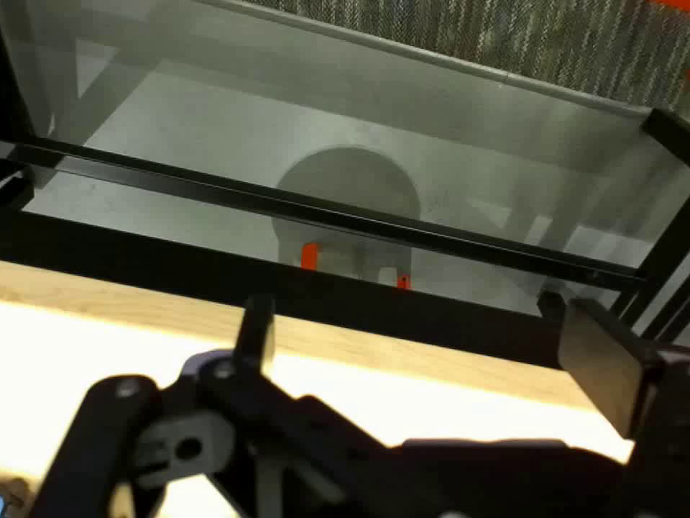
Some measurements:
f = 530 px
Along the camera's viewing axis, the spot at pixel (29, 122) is 49.1 inches out.
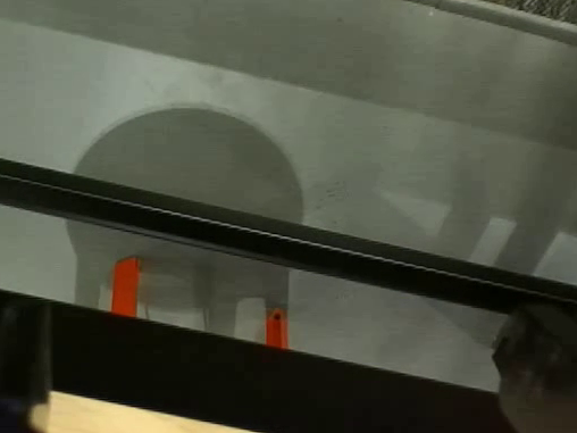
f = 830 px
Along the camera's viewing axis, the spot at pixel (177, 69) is 49.1 inches out.
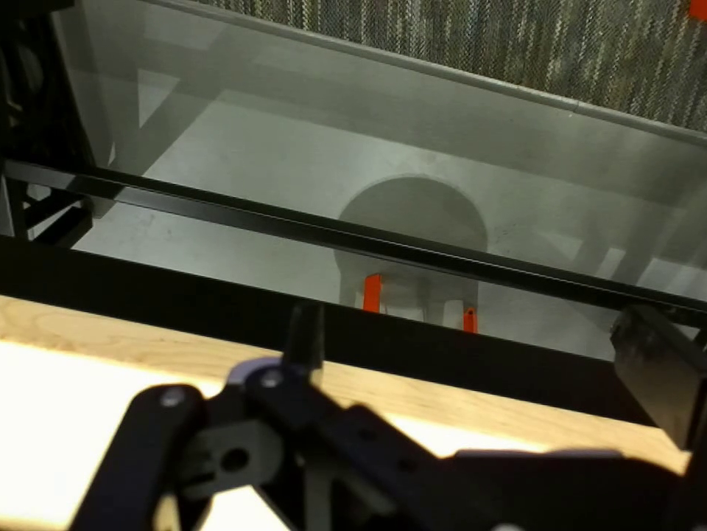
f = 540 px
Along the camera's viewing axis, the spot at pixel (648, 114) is 44.7 inches out.
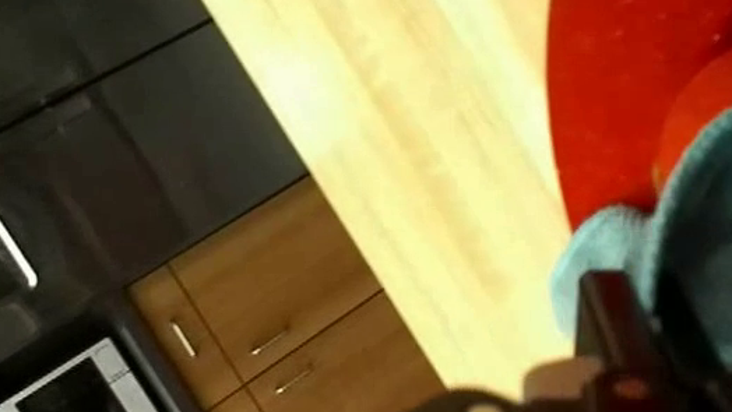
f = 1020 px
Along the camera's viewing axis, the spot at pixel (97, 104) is 89.1 inches out.
